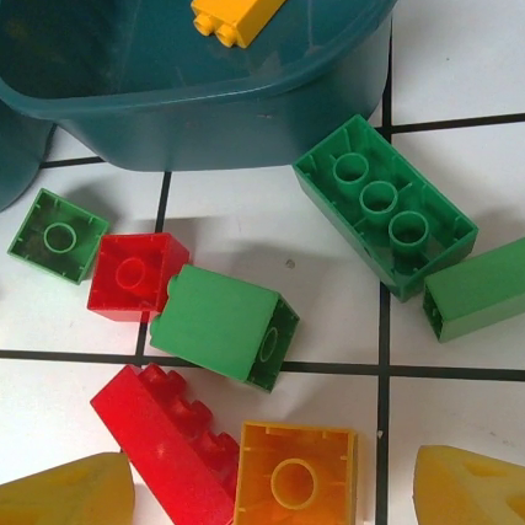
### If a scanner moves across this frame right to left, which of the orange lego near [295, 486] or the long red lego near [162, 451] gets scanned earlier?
the orange lego

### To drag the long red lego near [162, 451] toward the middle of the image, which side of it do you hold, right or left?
right

